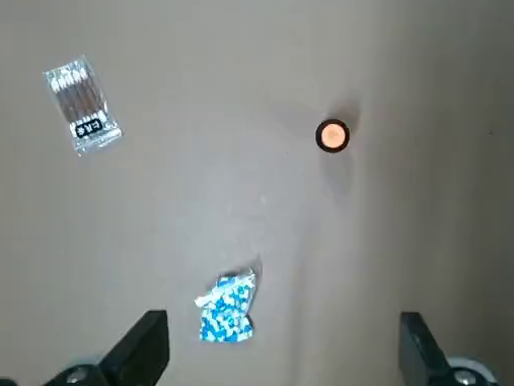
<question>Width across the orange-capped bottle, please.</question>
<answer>Approx. 1.7 in.</answer>
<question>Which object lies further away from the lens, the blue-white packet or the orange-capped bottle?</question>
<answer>The blue-white packet.</answer>
